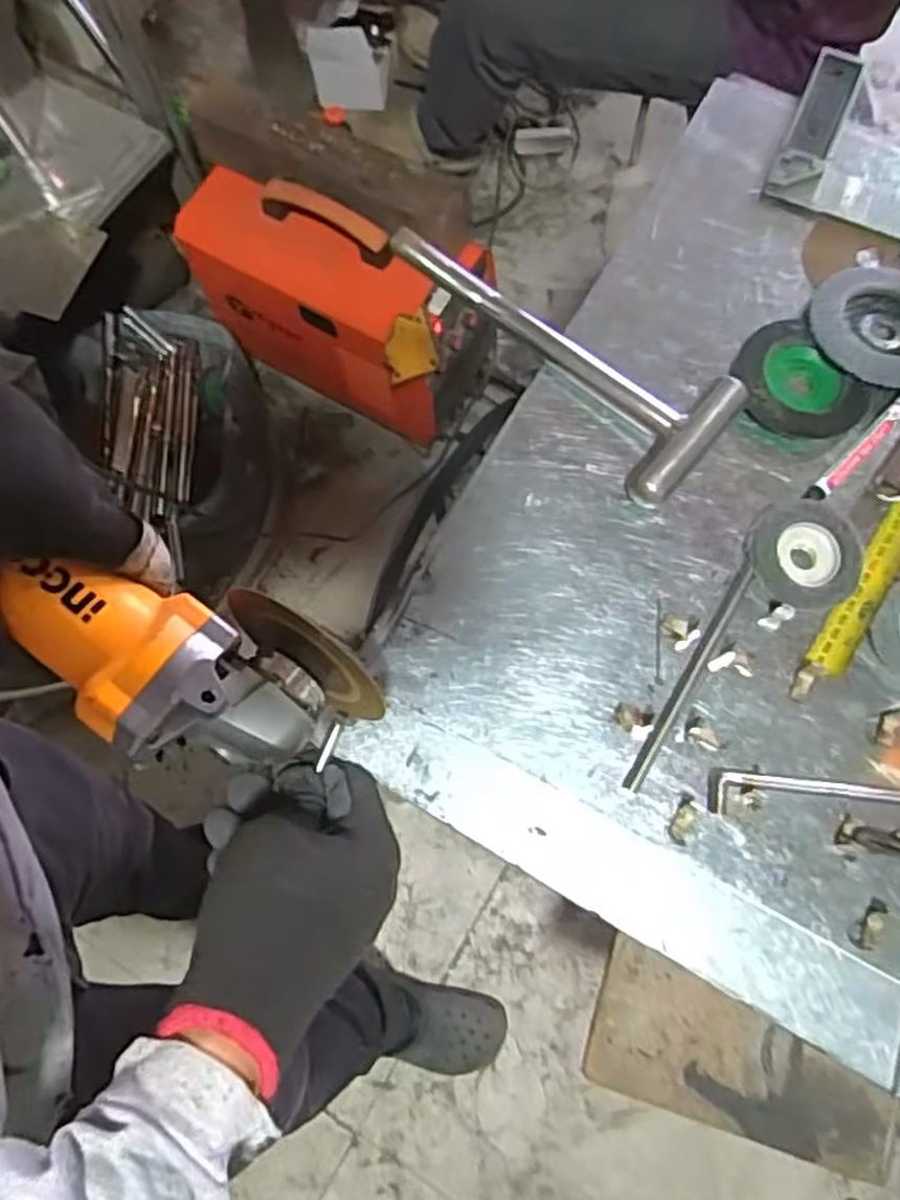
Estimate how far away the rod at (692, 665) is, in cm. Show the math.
Edge pixels: (750, 564), (628, 790)
Physical size ≈ 14.5 cm
Apparent size = sqrt((750 - 628)^2 + (790 - 564)^2) = 257 px
Focal length ≈ 790 px
Distance from the camera = focal length * physical size / apparent size = 790 * 14.5 / 257 = 44.6 cm
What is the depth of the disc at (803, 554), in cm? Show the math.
Edge pixels: (744, 553), (863, 553)
Physical size ≈ 6.9 cm
Apparent size = 863 - 744 = 119 px
Distance from the camera = focal length * physical size / apparent size = 790 * 6.9 / 119 = 45.8 cm
